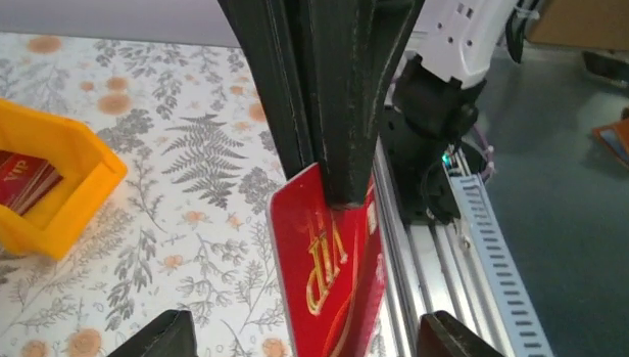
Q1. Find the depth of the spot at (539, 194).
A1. 22.5 in

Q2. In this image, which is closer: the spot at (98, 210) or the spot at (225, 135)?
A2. the spot at (98, 210)

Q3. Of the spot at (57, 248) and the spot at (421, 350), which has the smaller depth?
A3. the spot at (421, 350)

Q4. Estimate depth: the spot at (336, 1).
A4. 3.3 in

